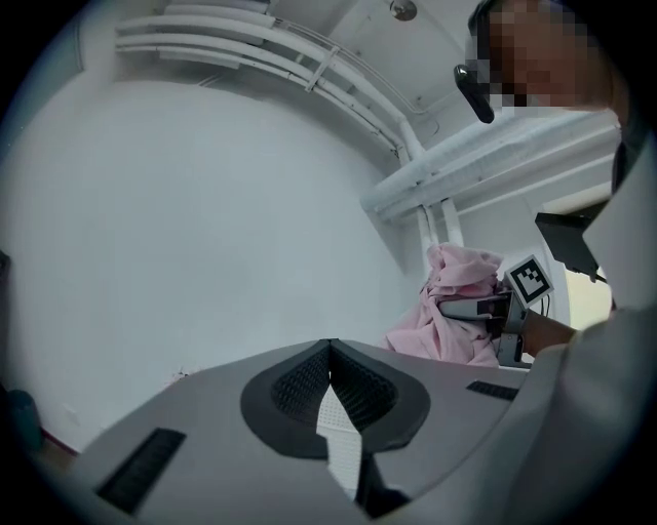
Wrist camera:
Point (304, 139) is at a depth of 37.6 inches.
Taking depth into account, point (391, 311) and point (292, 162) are 48.6 inches apart.
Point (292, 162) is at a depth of 33.8 inches.
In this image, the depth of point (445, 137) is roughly 36.0 inches.
